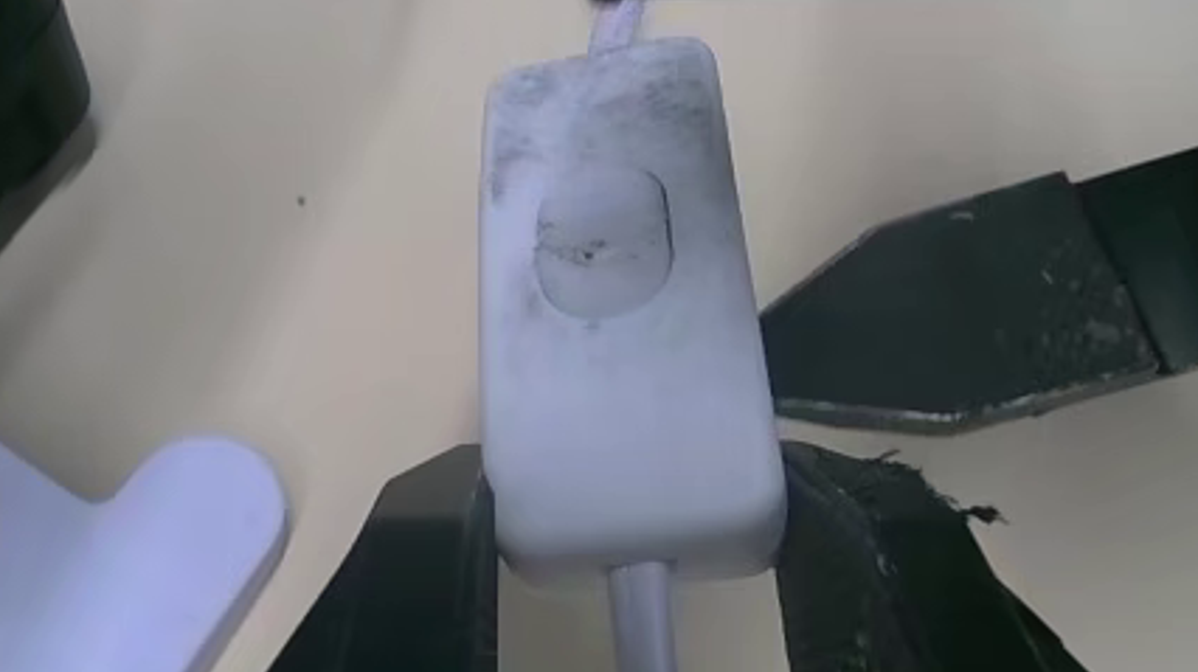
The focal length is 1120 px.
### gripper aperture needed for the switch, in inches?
~0.5 in.

